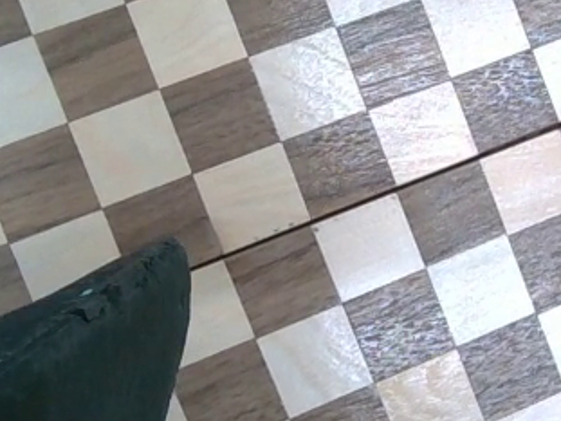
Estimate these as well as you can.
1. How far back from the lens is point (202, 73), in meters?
approx. 0.263 m
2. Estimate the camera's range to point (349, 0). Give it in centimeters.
approx. 26.0 cm
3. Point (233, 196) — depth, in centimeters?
approx. 26.5 cm
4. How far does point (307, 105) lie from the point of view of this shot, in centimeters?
approx. 26.2 cm
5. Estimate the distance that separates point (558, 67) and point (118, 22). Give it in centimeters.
approx. 14.8 cm
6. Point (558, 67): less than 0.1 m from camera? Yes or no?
no
